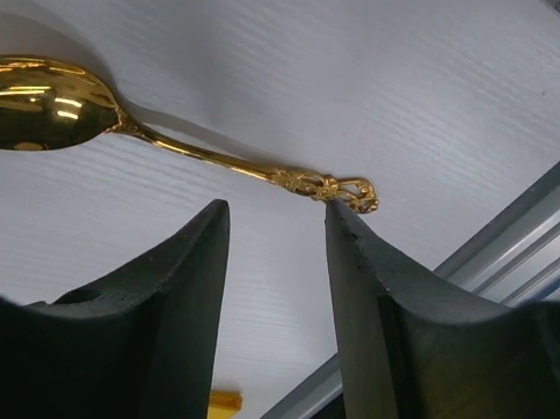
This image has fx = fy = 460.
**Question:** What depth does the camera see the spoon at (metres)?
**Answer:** 0.131 m

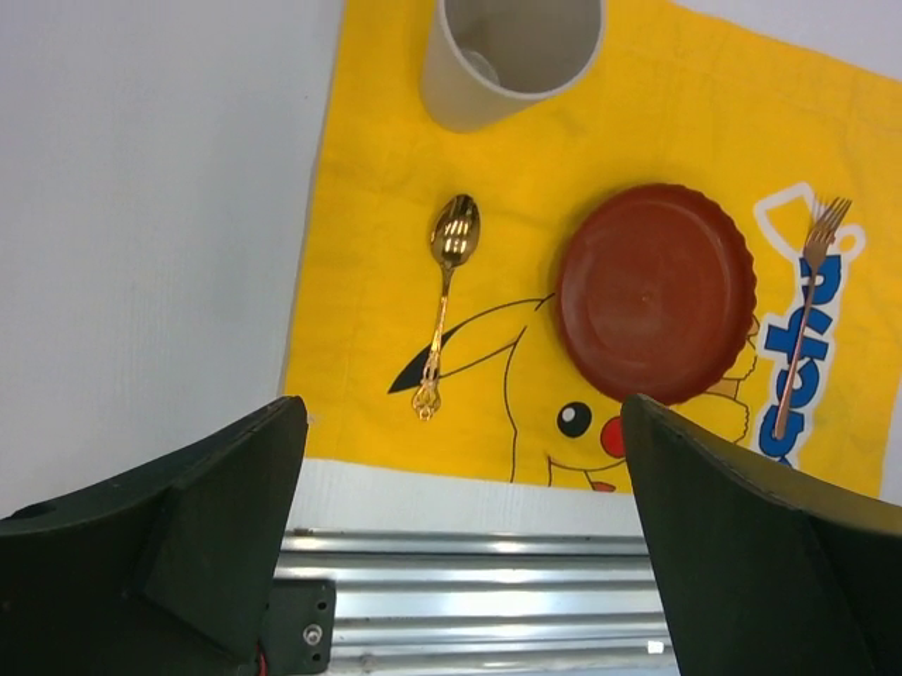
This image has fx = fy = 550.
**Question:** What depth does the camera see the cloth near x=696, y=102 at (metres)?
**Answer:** 0.434 m

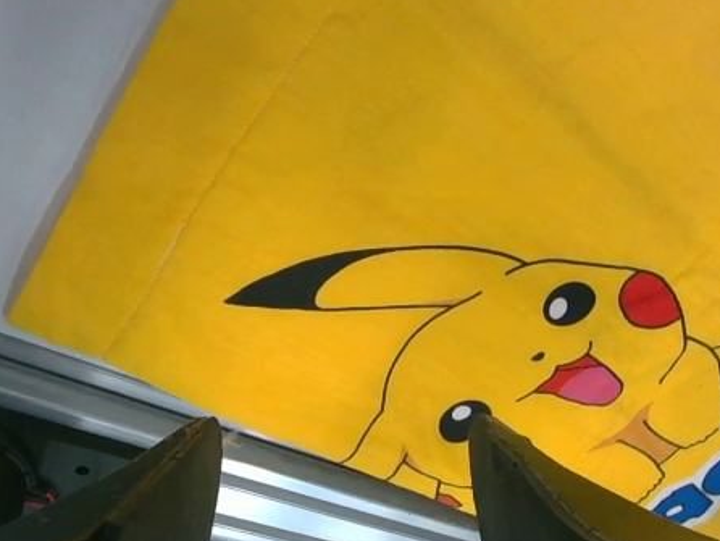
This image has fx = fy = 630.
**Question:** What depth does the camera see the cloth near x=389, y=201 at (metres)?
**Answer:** 0.256 m

